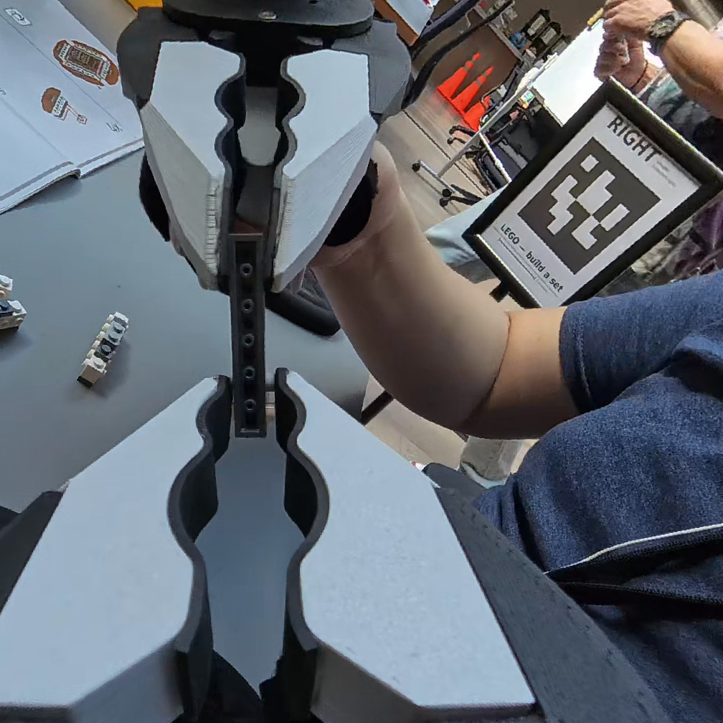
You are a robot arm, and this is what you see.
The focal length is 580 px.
[request] Tell me the distance from the viewpoint to the surface at (348, 296). Give it in centimetres. Reply in plain English.
[reply] I'd say 35.6 cm.
[request] How far does the surface at (262, 465) lie from the point of view of this shot in centimetres? Reply in plain English.
[reply] Estimated at 33.1 cm.
[request] Measured from the camera, is the surface at (411, 666) farther than the surface at (624, 445)?
[reply] no
[request] What distance separates the surface at (411, 145) from the camera in centimetres? Reply in plain English.
[reply] 539.5 cm.
[request] camera to the surface at (90, 203) longer than camera to the surface at (658, 609)?
[reply] yes
